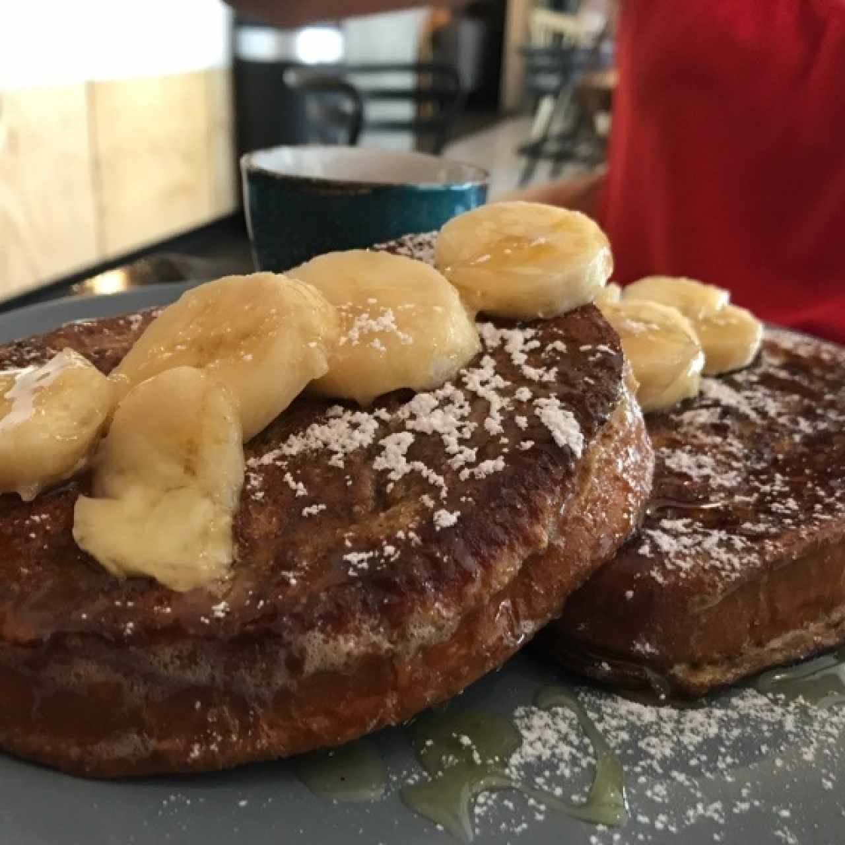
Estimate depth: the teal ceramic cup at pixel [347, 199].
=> 51.4 cm
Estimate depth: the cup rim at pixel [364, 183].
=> 51.5 cm
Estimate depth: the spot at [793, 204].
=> 66.2 cm
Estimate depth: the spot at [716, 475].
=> 43.6 cm
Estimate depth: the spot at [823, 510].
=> 42.0 cm
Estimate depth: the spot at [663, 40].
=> 66.9 cm
